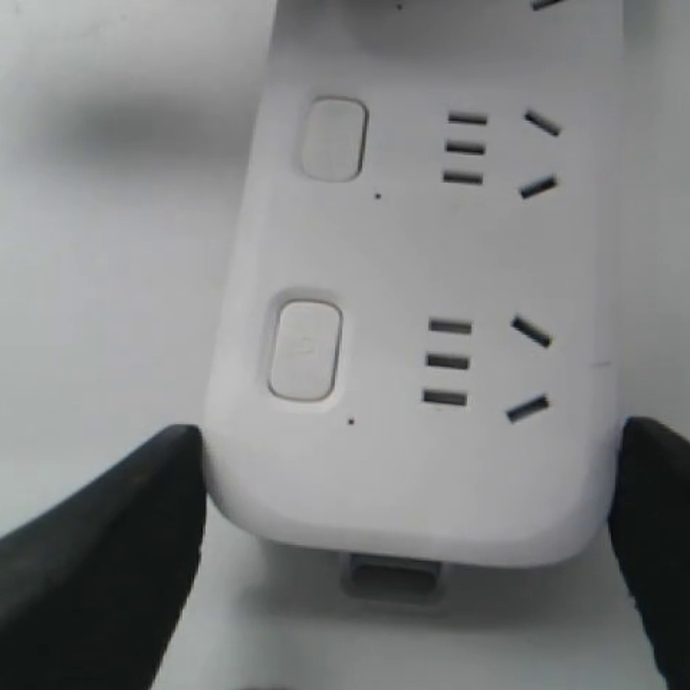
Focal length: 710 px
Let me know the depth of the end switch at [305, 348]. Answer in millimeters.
around 108 mm

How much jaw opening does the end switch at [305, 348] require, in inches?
around 0.4 in

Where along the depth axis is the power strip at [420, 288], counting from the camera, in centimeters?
around 11.0 cm

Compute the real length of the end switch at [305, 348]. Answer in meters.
around 0.015 m

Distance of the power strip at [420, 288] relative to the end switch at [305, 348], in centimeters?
around 2.0 cm

